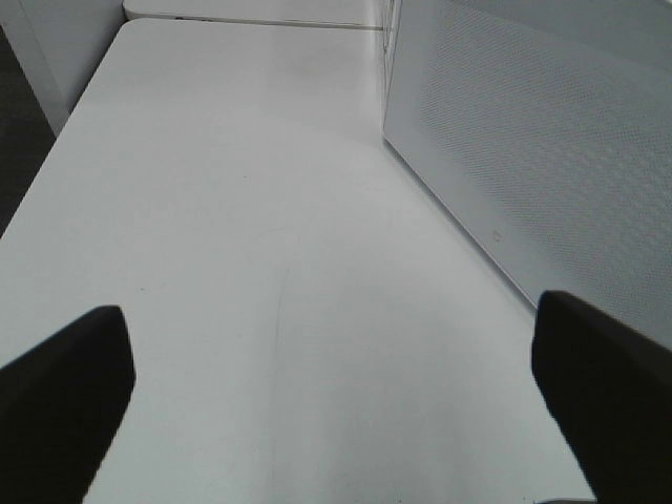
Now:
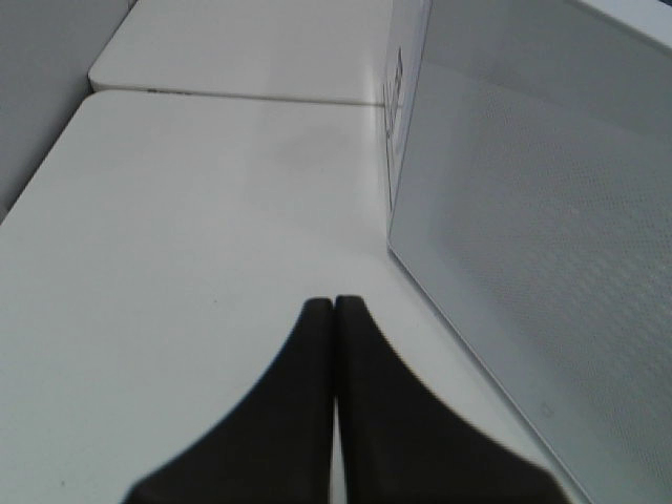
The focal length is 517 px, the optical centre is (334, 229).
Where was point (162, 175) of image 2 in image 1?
[194, 87]
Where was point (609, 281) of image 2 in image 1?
[533, 122]
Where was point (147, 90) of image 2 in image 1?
[175, 18]
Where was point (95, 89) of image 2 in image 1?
[129, 18]
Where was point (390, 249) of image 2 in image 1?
[384, 138]
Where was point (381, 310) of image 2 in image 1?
[377, 184]
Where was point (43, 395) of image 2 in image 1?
[121, 239]
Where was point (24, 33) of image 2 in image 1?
out of view
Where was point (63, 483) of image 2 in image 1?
[144, 293]
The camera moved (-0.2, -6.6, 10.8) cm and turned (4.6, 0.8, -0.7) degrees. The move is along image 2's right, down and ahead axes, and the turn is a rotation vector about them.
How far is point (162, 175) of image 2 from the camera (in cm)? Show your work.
Same point in image 1: (194, 87)
Lens distortion: small
Corrected for the turn = (194, 87) rotated by (-4.6, -0.8, 0.7) degrees = (190, 129)
Shift in y = 129 - 175 = -46 px
Pixels from centre = 129 - 229 = -100 px
Depth = (focal length · move down - pixels from centre · move ahead) / shift = (517 · (-6.6) - (-100) · 10.8) / (-46) = (-3412.2 - (-1080)) / (-46) = -2332.2 / (-46) = 50.7 cm
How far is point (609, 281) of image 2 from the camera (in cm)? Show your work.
Same point in image 1: (533, 122)
Lens distortion: small
Corrected for the turn = (533, 122) rotated by (-4.6, -0.8, 0.7) degrees = (523, 167)
Shift in y = 167 - 281 = -114 px
Pixels from centre = 167 - 229 = -62 px
Depth = (focal length · move down - pixels from centre · move ahead) / shift = (517 · (-6.6) - (-62) · 10.8) / (-114) = (-3412.2 - (-669.6)) / (-114) = -2742.6 / (-114) = 24.1 cm
